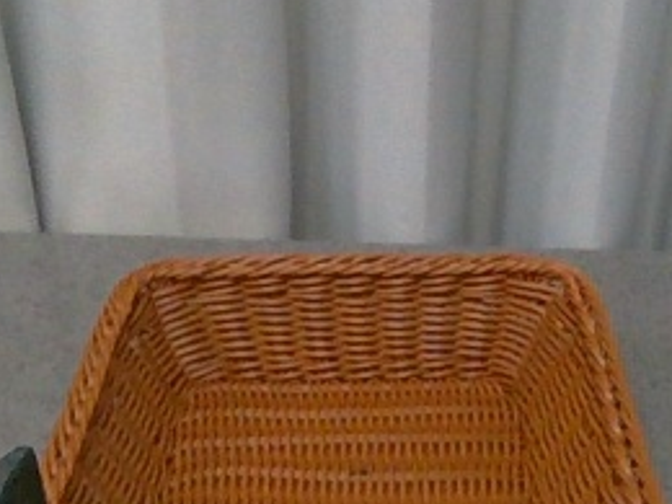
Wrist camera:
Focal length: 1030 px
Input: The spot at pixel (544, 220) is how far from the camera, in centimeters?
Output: 71 cm
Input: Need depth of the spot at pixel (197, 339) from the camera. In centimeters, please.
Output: 54 cm
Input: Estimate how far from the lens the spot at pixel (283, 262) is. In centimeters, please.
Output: 54 cm
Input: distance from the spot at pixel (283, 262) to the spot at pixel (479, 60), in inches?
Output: 8 in
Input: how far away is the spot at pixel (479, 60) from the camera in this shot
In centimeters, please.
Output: 66 cm
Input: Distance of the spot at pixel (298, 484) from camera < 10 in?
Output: No
